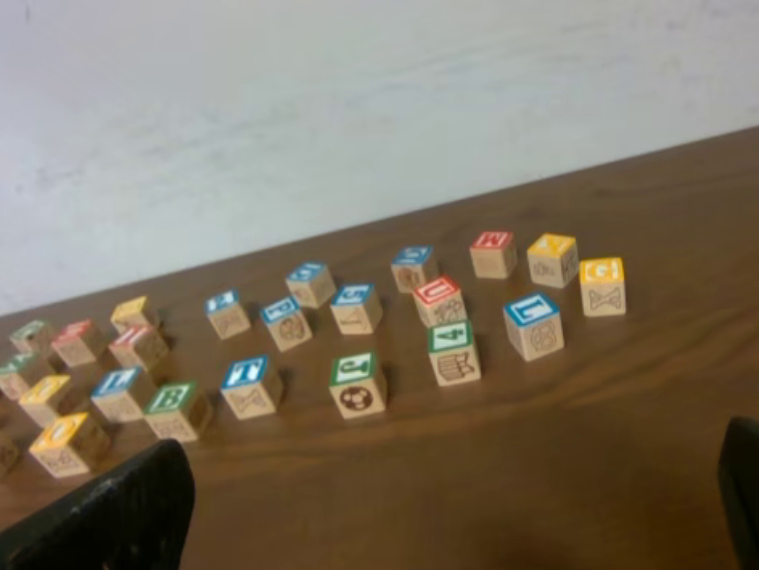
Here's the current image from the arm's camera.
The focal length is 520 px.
(1) Moving left or right — which one takes the gripper toward the block at (531, 313)?
a. left
b. right
Solution: b
(2) Determine whether a 4 in forward translation of the gripper moves the fingertips beyond the point level with the cube at (452, 338).
a. Yes
b. No
Solution: b
